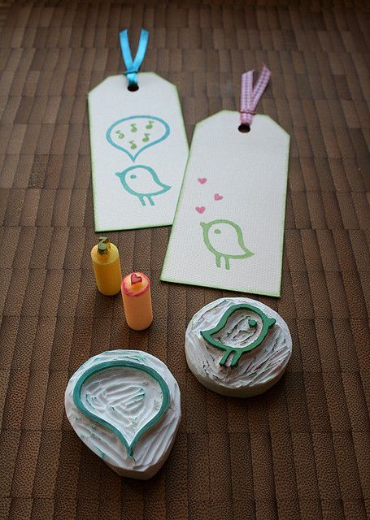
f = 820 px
| viewer distance to the ribbon bow near x=251, y=95 | 404mm |
| viewer distance to the spot at x=335, y=424 | 300mm |
| viewer distance to the blue ribbon near x=128, y=56 | 421mm |
| viewer distance to the white gift tag near x=136, y=152 | 379mm |
| viewer distance to the spot at x=254, y=178 | 369mm |
| viewer distance to the spot at x=155, y=110 | 397mm |
| estimated 3D distance, the blue ribbon near x=128, y=56 to the carved rubber stamp near x=125, y=410 | 205mm |
| the green-bordered gift tag near x=232, y=202 depth value | 359mm |
